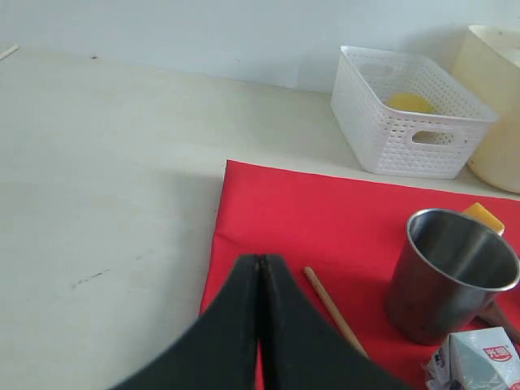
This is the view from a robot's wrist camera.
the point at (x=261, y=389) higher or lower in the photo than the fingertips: lower
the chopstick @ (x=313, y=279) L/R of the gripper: right
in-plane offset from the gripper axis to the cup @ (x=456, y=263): 15 centimetres right, 10 centimetres down
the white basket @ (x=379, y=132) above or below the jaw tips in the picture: above
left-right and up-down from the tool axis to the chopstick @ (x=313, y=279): 4 centimetres right, 12 centimetres down
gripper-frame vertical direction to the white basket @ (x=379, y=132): down
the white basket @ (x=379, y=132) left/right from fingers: 14 centimetres right
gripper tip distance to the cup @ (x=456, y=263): 26 centimetres
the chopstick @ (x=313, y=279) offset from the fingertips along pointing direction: 18 centimetres
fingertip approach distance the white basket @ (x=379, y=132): 35 centimetres
